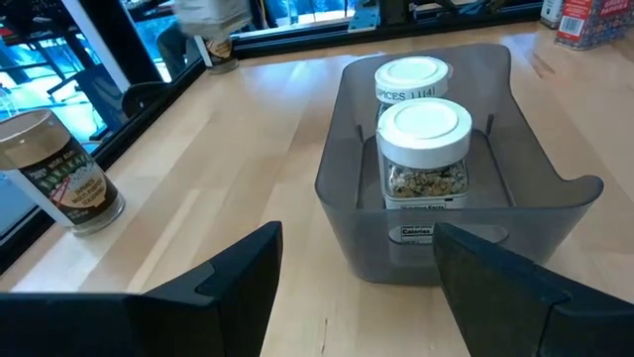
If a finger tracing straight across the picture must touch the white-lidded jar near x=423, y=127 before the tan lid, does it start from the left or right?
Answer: Right.
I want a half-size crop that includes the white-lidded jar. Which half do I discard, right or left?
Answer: Left.
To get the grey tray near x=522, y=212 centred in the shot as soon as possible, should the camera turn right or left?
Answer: Right.
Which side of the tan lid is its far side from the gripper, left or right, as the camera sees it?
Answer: Left.
